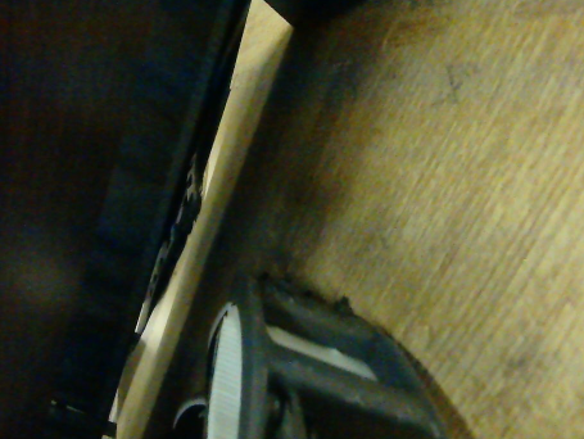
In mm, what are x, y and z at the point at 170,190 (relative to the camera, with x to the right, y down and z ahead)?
(-147, -37, 444)

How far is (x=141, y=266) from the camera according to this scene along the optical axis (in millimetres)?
448

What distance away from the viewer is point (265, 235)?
192 mm

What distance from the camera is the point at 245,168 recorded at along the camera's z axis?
0.871 ft

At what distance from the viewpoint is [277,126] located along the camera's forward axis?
0.23 meters

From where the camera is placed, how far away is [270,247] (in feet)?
0.60

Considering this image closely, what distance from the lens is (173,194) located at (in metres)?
0.45

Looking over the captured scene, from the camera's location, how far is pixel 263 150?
0.786 ft

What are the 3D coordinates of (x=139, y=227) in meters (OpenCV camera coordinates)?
(-0.185, 0.009, 0.442)

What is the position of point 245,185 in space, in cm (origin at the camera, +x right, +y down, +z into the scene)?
(-3.1, -2.4, 25.2)

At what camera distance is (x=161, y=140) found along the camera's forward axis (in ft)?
1.43

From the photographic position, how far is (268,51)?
1.015 feet
